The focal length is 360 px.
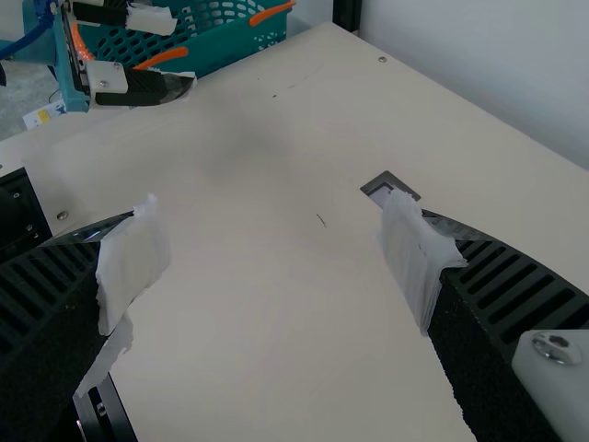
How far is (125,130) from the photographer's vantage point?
57.0 cm

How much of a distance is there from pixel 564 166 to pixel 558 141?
63 millimetres

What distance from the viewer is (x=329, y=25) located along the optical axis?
2.312 feet

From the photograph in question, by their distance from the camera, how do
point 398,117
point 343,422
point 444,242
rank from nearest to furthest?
point 444,242 → point 343,422 → point 398,117

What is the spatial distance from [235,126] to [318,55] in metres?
0.22

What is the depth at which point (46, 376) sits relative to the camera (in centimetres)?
6.9

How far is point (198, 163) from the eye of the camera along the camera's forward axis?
518 millimetres

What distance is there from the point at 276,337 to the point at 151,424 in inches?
5.56

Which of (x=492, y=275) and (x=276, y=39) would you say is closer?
(x=492, y=275)

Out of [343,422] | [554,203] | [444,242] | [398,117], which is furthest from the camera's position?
[398,117]

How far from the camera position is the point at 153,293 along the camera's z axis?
1.347 ft

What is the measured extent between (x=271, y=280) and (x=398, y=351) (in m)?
0.15

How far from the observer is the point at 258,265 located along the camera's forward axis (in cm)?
42.2

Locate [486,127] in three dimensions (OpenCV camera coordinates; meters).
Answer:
(0.275, -0.135, 0.517)

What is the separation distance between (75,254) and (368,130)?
49.4 cm

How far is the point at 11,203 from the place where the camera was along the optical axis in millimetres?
467

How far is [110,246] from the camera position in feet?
0.29

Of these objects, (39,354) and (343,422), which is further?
(343,422)

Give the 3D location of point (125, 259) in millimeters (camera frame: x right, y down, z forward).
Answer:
(-44, 10, 94)

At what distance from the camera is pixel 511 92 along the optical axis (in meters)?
0.53

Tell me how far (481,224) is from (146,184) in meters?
0.44

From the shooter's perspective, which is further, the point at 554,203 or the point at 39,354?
the point at 554,203

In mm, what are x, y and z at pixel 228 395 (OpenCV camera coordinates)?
(-65, 169, 347)
